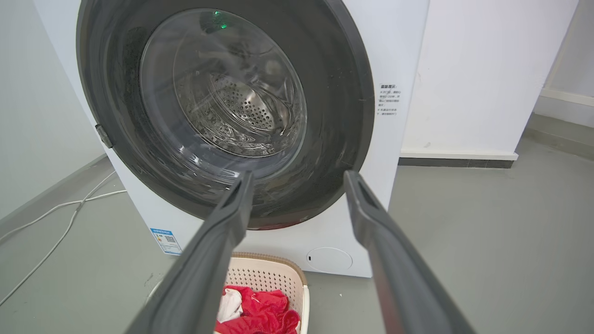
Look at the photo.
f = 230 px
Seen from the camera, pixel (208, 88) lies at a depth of 0.42 metres.
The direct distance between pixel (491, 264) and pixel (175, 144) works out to 0.87 metres.
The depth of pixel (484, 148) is 0.93 metres.
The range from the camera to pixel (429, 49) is 0.77 metres.
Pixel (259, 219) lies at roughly 0.46 metres from the camera.
